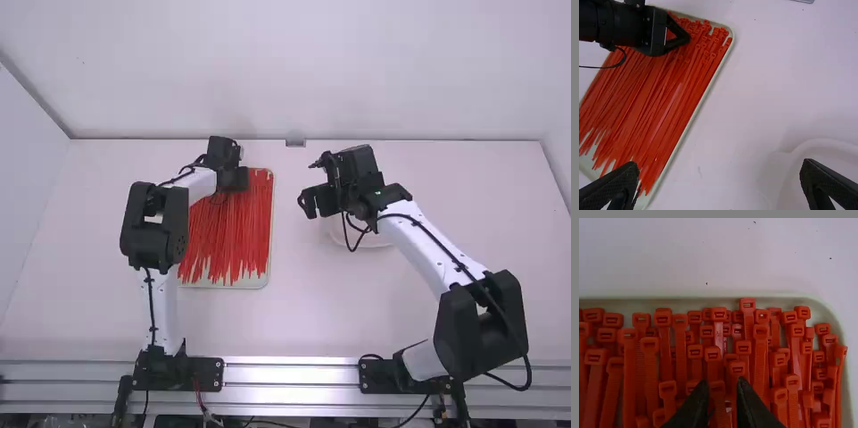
Relative to the gripper, is the translucent container near column 823, row 146 on the left? Reply YES or NO.
NO
What distance along the pointing axis separates the jaws from the translucent container near column 823, row 146? Tell me briefly.
Roughly 9.8 centimeters.
